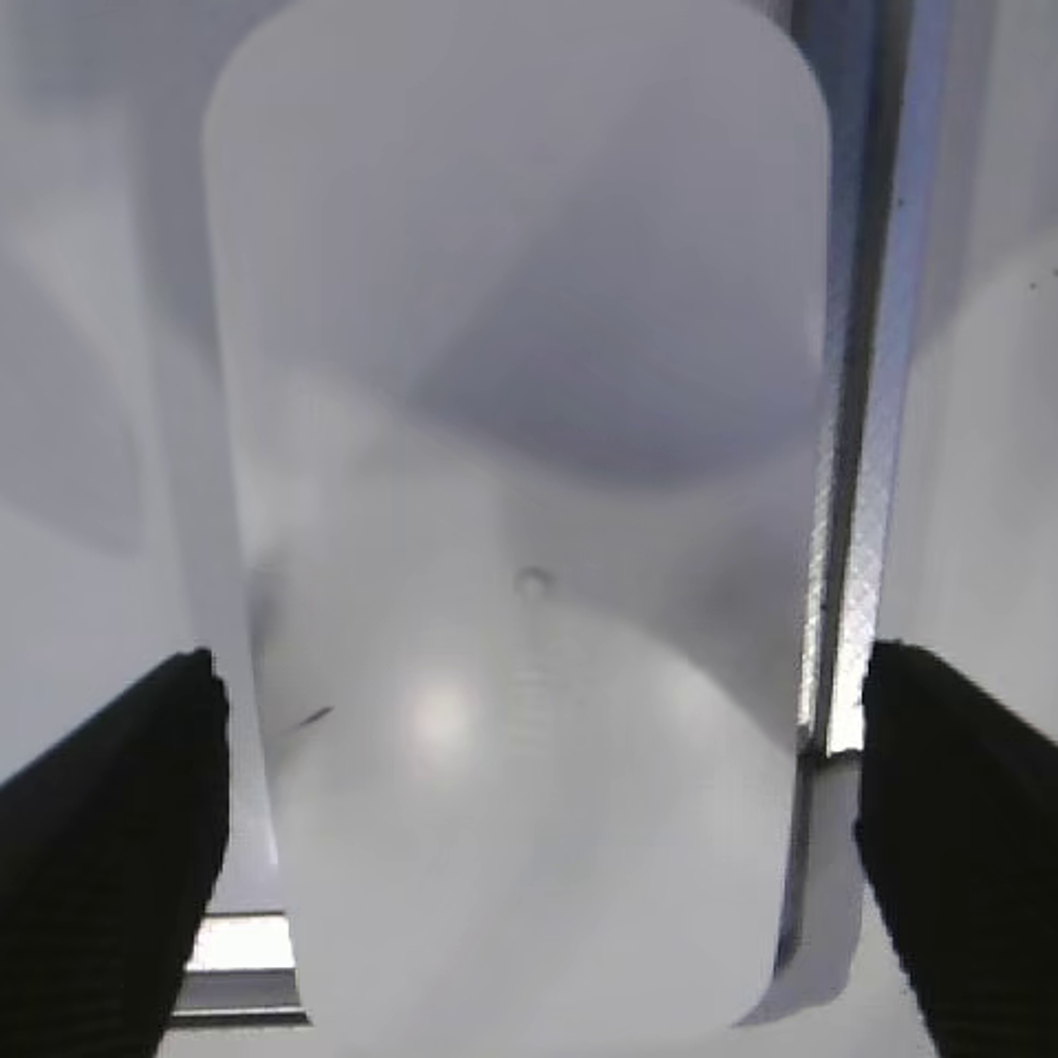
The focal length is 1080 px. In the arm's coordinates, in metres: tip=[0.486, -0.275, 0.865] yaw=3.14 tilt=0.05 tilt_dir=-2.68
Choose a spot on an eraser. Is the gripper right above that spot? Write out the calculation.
Eraser: pixel (516, 510)
Going straight down, the gripper lands at: (538, 692)
Offset right in the image ≈ -0.002 m
Offset up in the image ≈ 0.022 m
Image right, in the arm's axes = (cos(yaw), sin(yaw)) = (cos(3.14), sin(3.14)) = (-1.000, 0.002)
Image up, in the arm's axes = (-sin(yaw), cos(yaw)) = (-0.002, -1.000)
Move = offset right × image right + offset up × image up = -0.002 × (-1.000, 0.002) + 0.022 × (-0.002, -1.000) = (0.002, -0.022) m
Target = tip + move = (0.486, -0.275) + (0.002, -0.022) = (0.488, -0.297) m
Length of the move = √(0.002² + (-0.022)²) = 0.022 m
Lined up (within 0.02 m)? 0.022 ≥ 0.02, so no
